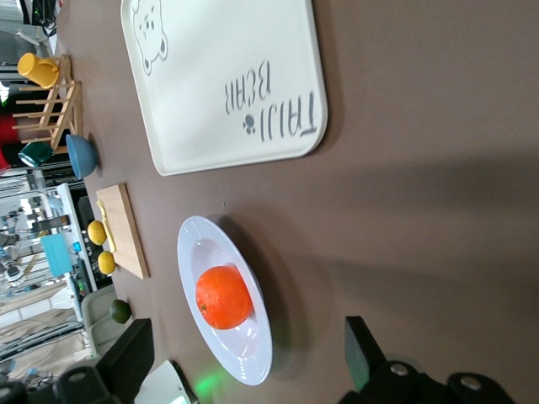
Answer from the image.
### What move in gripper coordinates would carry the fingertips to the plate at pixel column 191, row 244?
It's 9.5 cm left, 2.9 cm down and 27.9 cm forward in the gripper's frame.

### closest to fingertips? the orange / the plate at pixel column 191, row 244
Pretty sure it's the orange.

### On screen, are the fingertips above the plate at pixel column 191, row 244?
No.

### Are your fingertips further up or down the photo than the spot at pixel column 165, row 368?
The fingertips are further up in the photo.

